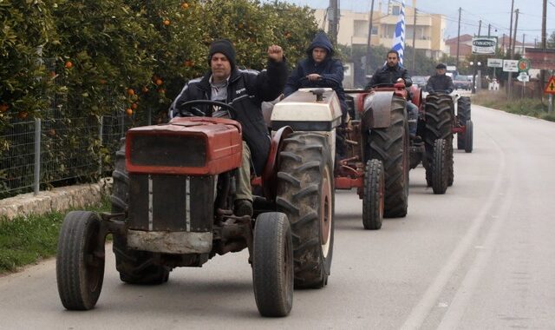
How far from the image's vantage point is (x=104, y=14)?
47.3 feet

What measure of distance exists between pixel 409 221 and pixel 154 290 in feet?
19.8

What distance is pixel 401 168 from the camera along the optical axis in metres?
15.7

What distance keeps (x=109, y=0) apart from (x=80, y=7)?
0.41m

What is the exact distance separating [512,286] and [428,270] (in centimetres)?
102

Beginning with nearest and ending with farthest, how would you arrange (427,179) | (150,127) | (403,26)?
(150,127), (427,179), (403,26)

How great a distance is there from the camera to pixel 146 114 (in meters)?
17.8

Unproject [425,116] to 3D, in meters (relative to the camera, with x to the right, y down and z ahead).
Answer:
(2.43, -0.79, 20.86)

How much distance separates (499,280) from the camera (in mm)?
10914

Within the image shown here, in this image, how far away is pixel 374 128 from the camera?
15.8 metres

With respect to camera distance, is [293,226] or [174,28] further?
[174,28]

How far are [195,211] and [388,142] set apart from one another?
724cm

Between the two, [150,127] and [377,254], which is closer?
[150,127]

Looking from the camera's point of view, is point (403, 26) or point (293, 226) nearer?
point (293, 226)

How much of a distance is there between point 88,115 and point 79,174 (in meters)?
0.77

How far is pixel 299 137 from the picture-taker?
34.2 feet

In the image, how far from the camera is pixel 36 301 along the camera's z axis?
31.8 feet

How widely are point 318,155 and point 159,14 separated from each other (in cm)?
667

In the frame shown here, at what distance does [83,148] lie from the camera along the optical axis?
1538 centimetres

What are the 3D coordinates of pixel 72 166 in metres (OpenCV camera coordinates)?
(-2.45, 0.02, 15.16)

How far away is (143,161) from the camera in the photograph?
8797 mm

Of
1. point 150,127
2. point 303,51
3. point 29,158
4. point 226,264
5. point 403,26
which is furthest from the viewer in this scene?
point 403,26

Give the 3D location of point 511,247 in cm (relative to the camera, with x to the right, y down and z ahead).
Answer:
(244, 85, 1321)
